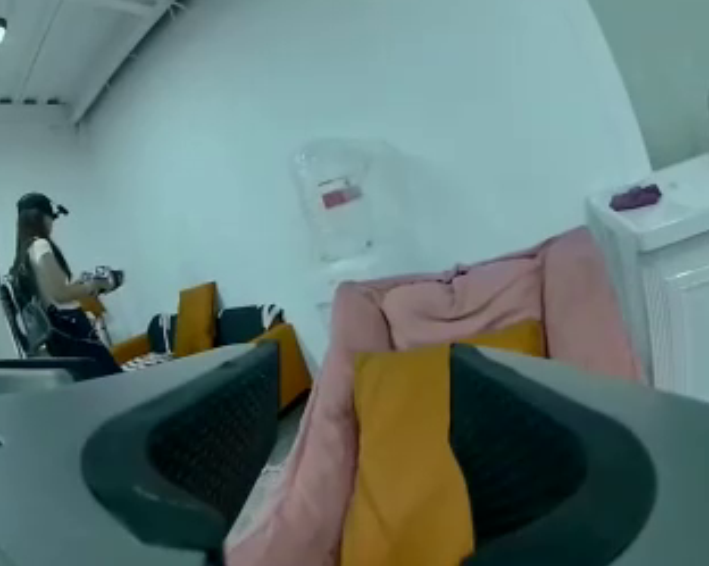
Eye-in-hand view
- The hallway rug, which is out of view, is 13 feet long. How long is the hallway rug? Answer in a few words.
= 13 feet
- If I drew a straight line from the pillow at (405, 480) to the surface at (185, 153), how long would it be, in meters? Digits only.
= 2.23
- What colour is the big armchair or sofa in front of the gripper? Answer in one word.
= Pink
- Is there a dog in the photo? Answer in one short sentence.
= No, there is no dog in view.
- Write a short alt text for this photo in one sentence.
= A gripper reaches toward soft furniture in a white-walled room while a person in a cap stands in the background.
